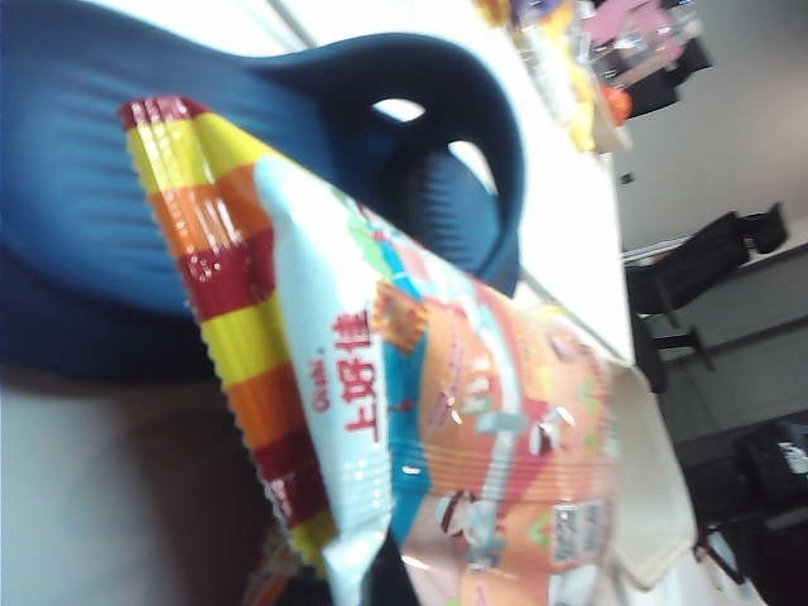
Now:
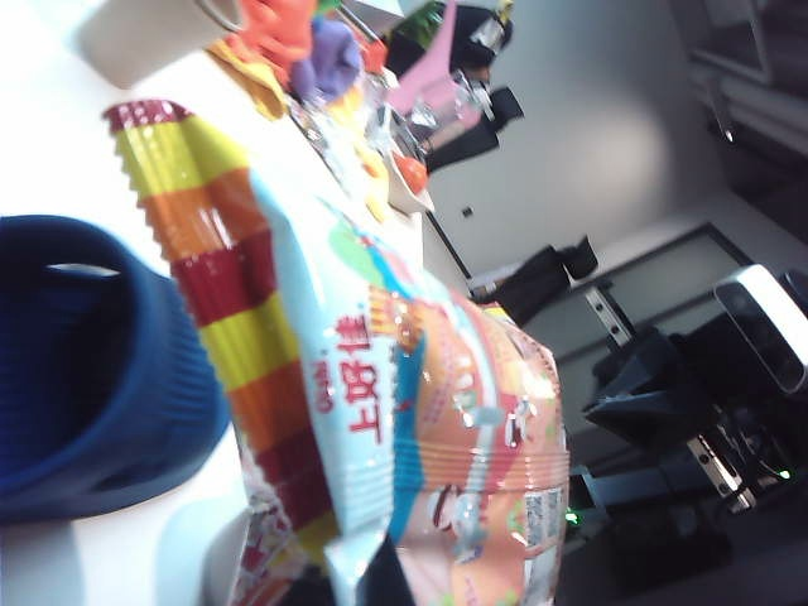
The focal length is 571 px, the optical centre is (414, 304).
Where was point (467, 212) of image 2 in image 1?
[628, 179]
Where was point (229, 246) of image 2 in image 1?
moved
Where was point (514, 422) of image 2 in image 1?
moved
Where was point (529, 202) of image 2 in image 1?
[704, 168]
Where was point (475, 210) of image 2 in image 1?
[639, 175]
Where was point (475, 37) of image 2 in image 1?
out of view
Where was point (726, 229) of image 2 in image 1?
out of view
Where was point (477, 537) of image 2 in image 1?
moved
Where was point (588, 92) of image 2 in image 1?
[787, 43]
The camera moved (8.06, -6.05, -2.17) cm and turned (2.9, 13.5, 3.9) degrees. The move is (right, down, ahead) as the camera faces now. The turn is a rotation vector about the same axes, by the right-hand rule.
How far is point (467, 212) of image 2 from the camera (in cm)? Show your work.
Match in image 1: (628, 179)
Lens distortion: small
Corrected for the turn = (628, 179) rotated by (-2.9, -13.5, -3.9) degrees = (476, 206)
Shift in x = 476 - 467 = 9 px, too small to triangulate
Depth by eye ≈ 531.5 cm
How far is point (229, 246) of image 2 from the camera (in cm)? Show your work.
Match in image 1: it moved, so can't triangulate
Depth by eye ≈ 8.5 cm
